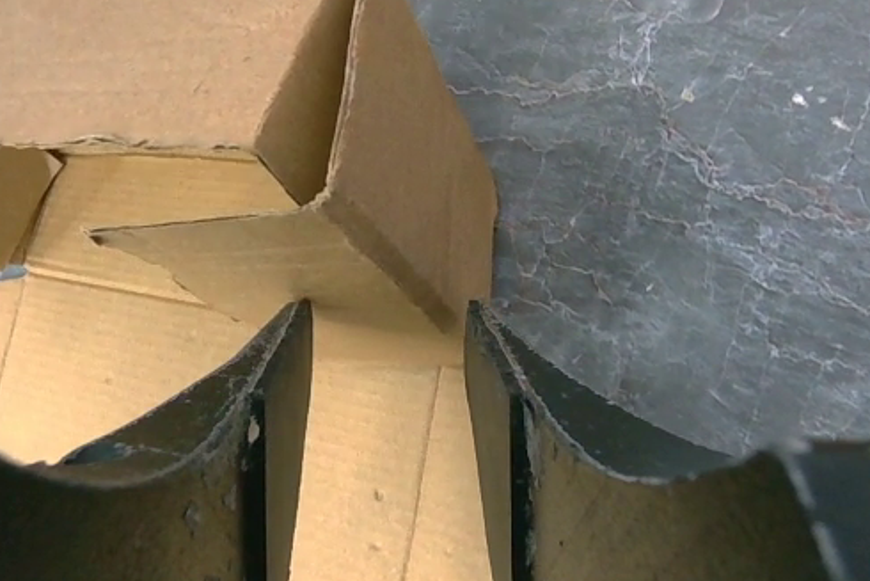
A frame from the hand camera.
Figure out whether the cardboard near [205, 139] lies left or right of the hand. left
